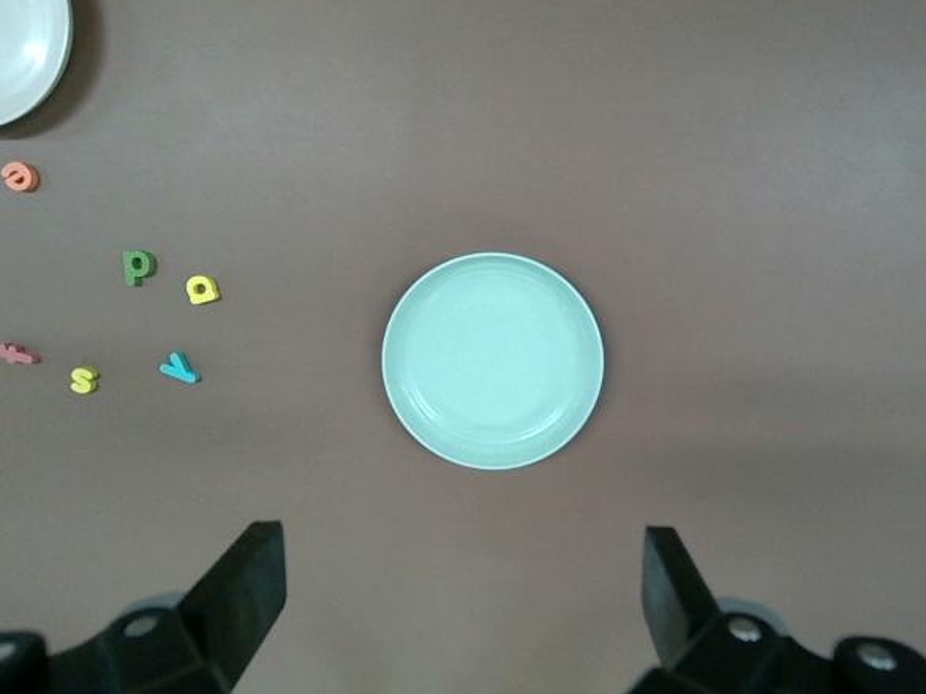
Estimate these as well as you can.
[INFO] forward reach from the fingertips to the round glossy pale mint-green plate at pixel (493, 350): 0.402 meters.
